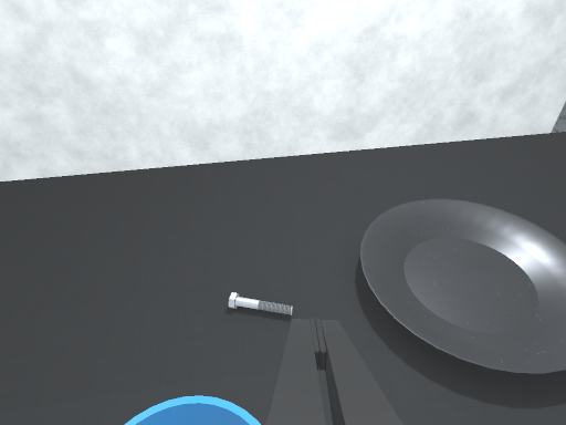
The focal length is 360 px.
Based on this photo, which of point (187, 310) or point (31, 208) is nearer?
point (187, 310)

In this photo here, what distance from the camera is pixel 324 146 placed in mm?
811

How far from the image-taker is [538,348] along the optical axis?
0.885 ft

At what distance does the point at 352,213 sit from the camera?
420 millimetres

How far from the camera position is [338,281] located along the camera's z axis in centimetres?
34.0

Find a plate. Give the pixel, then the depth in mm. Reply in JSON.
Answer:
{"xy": [472, 282], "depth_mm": 331}

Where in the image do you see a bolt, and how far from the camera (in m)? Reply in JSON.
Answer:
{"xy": [258, 304], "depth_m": 0.310}

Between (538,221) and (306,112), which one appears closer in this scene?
(538,221)

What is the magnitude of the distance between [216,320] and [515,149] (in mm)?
486

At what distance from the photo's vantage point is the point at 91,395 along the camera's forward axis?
0.262 m

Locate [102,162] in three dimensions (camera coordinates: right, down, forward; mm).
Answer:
(-377, -105, 759)

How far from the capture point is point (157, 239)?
1.283 feet

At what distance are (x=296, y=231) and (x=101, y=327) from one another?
20.5cm

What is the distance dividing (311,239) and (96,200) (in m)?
0.270

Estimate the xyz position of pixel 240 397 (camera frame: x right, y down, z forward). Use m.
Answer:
(-0.030, 0.131, 0.258)

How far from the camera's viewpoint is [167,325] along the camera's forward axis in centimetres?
30.6

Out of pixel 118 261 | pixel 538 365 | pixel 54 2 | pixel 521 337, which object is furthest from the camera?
pixel 54 2

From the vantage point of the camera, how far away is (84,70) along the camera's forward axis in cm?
64.7

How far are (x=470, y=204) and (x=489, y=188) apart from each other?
84 mm
